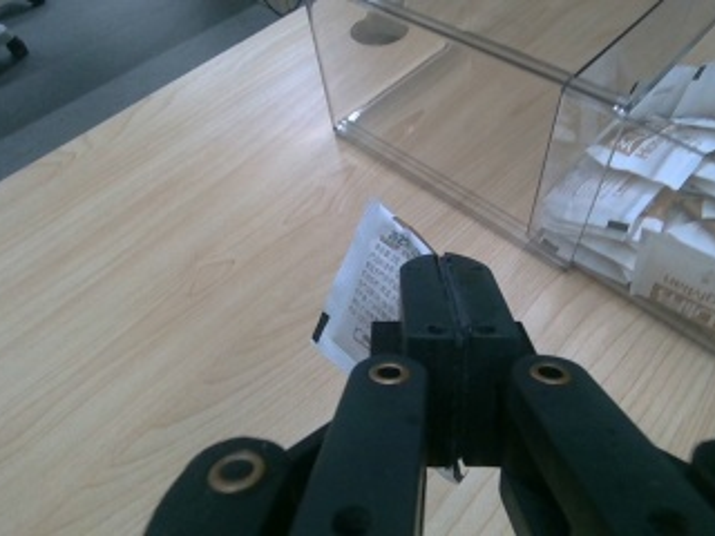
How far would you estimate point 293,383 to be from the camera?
0.795ft

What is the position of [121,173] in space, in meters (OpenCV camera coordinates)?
(-0.163, -0.066, 0.347)

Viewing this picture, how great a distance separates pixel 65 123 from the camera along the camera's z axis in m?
1.40

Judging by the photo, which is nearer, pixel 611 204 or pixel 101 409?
pixel 611 204

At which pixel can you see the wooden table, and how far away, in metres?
(117, 291), 0.288 metres

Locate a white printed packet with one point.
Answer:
(369, 278)

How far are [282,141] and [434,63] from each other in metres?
0.15

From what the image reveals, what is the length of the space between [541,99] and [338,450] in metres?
0.18

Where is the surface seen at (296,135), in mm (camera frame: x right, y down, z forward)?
(-43, -94, 348)

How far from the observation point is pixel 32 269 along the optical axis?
306mm

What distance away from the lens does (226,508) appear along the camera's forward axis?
0.174 ft

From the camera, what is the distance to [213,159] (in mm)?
344

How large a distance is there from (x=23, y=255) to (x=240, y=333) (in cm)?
15.9

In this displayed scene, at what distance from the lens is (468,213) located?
289 mm

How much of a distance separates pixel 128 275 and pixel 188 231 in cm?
4.3

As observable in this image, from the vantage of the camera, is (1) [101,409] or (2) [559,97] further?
(1) [101,409]

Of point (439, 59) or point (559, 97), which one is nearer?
point (559, 97)

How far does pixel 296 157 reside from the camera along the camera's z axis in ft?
1.10

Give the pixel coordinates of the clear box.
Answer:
[452, 123]

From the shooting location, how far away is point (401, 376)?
72 millimetres
